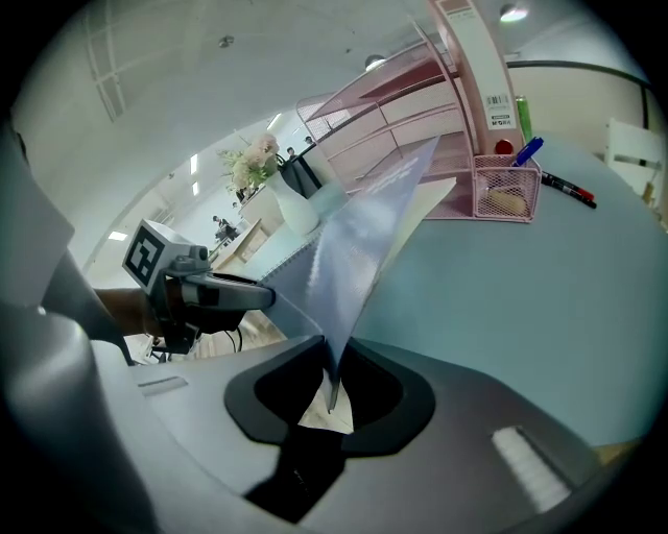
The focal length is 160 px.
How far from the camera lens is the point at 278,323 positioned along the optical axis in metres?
0.167

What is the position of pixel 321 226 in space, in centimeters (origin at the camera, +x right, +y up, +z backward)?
(-4.1, 10.7, -47.7)

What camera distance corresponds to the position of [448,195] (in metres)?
0.257

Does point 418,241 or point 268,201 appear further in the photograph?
point 268,201

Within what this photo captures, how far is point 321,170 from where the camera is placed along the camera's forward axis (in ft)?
3.040

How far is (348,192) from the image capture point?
310 millimetres

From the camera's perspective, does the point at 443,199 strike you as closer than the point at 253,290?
No

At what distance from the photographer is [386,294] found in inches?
8.05

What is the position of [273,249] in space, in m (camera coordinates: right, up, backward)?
(-0.236, 0.044, -0.578)

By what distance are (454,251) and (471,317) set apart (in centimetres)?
9.4

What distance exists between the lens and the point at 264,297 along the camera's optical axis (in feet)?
0.545

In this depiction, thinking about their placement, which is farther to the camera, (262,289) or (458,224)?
(458,224)

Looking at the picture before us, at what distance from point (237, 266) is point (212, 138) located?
2406 mm

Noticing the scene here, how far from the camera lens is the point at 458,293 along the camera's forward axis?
0.489 ft

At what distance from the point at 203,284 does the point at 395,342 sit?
0.215 metres

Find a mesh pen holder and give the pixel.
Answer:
(506, 187)

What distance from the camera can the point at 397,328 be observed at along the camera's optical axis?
0.167m

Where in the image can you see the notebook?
(364, 235)

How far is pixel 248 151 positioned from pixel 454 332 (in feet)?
1.677
